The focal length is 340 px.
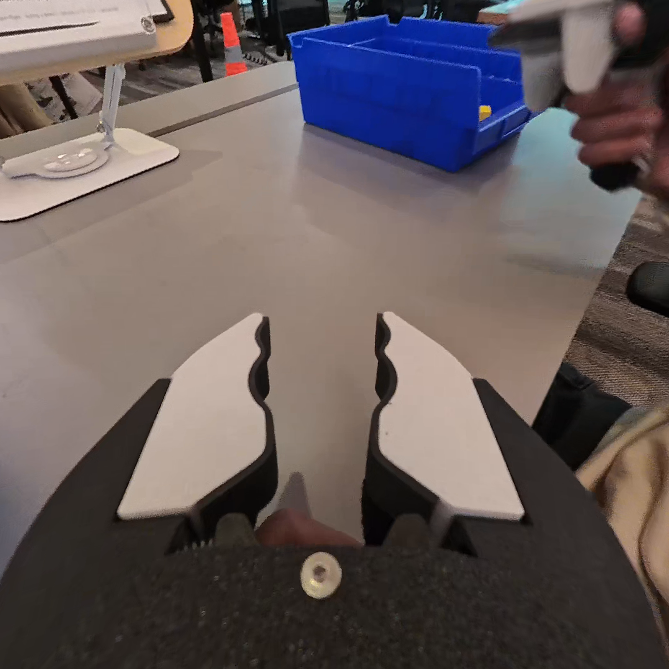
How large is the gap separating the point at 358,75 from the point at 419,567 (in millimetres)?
500

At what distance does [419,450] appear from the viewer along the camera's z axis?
0.237ft

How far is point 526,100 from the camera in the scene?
28.3 centimetres

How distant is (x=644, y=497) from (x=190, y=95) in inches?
33.04

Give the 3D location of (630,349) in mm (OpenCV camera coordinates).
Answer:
(988, 56, 1160)

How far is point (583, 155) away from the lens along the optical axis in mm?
277

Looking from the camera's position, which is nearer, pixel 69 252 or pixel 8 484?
pixel 8 484

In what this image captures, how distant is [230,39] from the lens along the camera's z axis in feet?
5.101

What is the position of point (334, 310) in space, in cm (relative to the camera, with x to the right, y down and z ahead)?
(-0.1, -1.8, 26.0)

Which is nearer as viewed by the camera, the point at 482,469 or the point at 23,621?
the point at 23,621

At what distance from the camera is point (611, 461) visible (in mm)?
291

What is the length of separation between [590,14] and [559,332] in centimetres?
19.8

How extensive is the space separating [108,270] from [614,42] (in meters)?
0.403

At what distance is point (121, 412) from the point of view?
20.1cm

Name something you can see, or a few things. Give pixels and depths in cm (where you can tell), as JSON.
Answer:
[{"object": "blue box", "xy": [385, 104], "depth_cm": 41.3}, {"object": "yellow cube", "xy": [484, 112]}, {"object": "bare grey table", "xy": [229, 243], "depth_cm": 31.7}]

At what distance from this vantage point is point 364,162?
0.434m

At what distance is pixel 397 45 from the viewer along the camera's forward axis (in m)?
0.554
